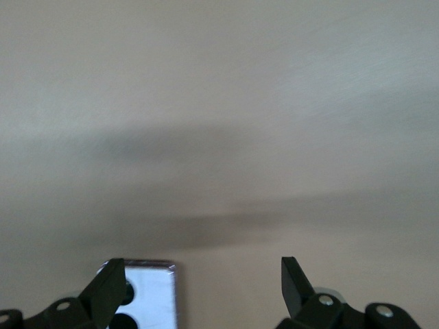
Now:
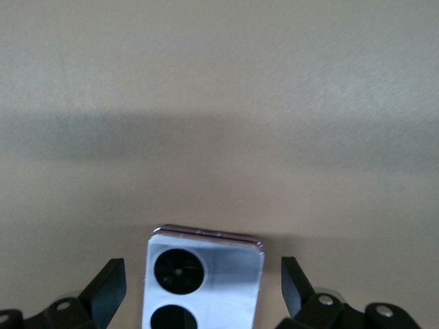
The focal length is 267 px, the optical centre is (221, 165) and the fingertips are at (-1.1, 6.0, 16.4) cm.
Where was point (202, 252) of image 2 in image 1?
[132, 275]
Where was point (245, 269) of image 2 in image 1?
[162, 284]
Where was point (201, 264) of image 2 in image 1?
[133, 283]
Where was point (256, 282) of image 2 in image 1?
[170, 293]
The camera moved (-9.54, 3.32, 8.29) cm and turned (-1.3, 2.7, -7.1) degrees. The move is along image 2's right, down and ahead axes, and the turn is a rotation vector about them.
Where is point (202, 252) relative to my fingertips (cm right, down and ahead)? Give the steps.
Match in image 1: (132, 275)
Lens distortion: small
Corrected for the turn = (132, 275) rotated by (1.3, -2.7, 7.1) degrees = (106, 257)
Disparity in x = 106 - 202 = -96 px
Pixels from centre = 106 - 221 = -115 px
Depth = (focal length * move right - pixels from centre * move ahead) / disparity = (267 * (-9.54) - (-115) * 8.29) / (-96) = (-2547.18 - (-953.35)) / (-96) = -1593.83 / (-96) = 16.6 cm
Right of the camera = (x - centre x) * depth / focal length = (202 - 221) * 16.6 / 267 = -1.2 cm
Down from the camera = (y - centre y) * depth / focal length = (252 - 165) * 16.6 / 267 = 5.4 cm
Offset = (right, down, depth) - fingertips = (-1.2, 5.4, 16.6) - (-1.1, 6.0, 16.4) = (-0.1, -0.6, 0.2) cm
Would the fingertips close on that exact spot? yes
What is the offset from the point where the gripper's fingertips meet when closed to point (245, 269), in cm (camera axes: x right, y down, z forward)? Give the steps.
Match in image 1: (162, 284)
Lens distortion: small
Corrected for the turn = (162, 284) rotated by (1.3, -2.7, 7.1) degrees = (135, 269)
Disparity in x = 135 - 245 = -110 px
Pixels from centre = 135 - 221 = -86 px
Depth = (focal length * move right - pixels from centre * move ahead) / disparity = (267 * (-9.54) - (-86) * 8.29) / (-110) = (-2547.18 - (-712.94)) / (-110) = -1834.24 / (-110) = 16.7 cm
Right of the camera = (x - centre x) * depth / focal length = (245 - 221) * 16.7 / 267 = 1.5 cm
Down from the camera = (y - centre y) * depth / focal length = (269 - 165) * 16.7 / 267 = 6.5 cm
Offset = (right, down, depth) - fingertips = (1.5, 6.5, 16.7) - (-1.1, 6.0, 16.4) = (2.6, 0.5, 0.3) cm
Would the fingertips close on that exact spot? maybe
